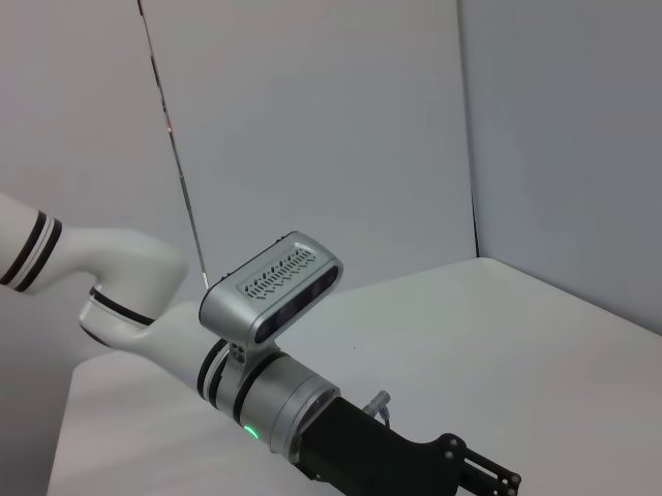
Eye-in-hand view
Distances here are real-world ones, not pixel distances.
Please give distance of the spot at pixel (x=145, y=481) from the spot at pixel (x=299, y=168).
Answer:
Around 17.1 inches.
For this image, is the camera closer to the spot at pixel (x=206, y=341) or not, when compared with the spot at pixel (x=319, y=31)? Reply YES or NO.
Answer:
YES.
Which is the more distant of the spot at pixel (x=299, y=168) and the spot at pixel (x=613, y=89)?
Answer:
The spot at pixel (x=299, y=168).
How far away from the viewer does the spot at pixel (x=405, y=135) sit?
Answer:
Around 33.8 inches.
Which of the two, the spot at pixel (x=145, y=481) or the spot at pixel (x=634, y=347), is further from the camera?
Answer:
The spot at pixel (x=634, y=347).
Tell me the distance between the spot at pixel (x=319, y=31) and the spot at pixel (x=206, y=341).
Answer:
Around 19.0 inches.
